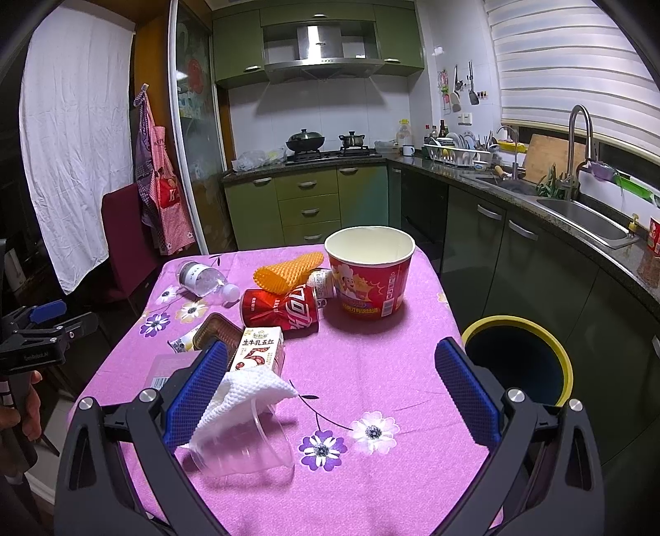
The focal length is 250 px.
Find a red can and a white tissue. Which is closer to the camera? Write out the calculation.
Red can: at (262, 309), depth ≈ 33.8 cm
White tissue: at (230, 408), depth ≈ 18.8 cm
Compare the depths: 18.8 < 33.8
Closer to the camera: white tissue
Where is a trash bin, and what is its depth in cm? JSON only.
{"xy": [521, 352], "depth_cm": 37.6}
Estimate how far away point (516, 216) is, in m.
0.64
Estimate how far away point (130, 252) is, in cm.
108.3
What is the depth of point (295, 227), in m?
1.97
